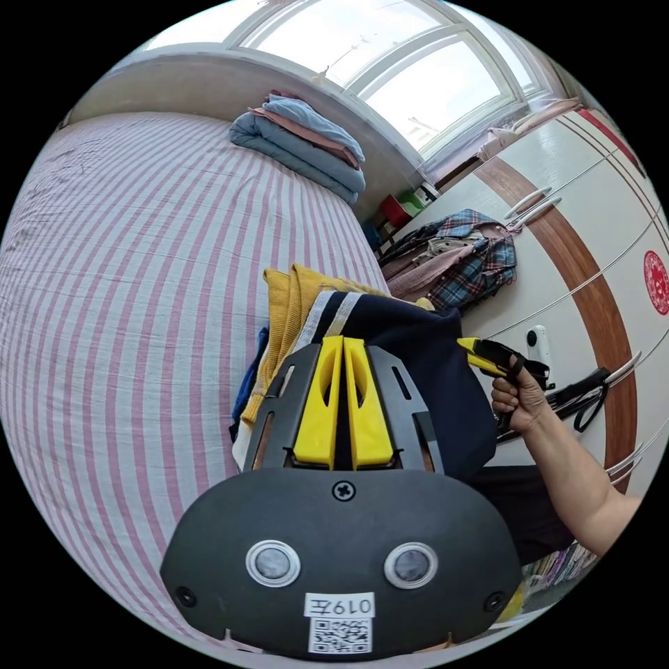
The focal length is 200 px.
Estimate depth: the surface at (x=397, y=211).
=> About 1.339 m from the camera.
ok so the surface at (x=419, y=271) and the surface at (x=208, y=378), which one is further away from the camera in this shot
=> I'd go with the surface at (x=419, y=271).
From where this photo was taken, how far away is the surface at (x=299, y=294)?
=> I'd say 0.249 m.
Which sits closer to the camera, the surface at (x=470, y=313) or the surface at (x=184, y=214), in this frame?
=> The surface at (x=184, y=214) is closer.
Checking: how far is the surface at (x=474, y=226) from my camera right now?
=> I'd estimate 0.824 m.
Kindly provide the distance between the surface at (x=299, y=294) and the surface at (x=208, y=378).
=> approx 0.169 m
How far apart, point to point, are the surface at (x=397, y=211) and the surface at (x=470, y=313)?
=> approx 0.987 m
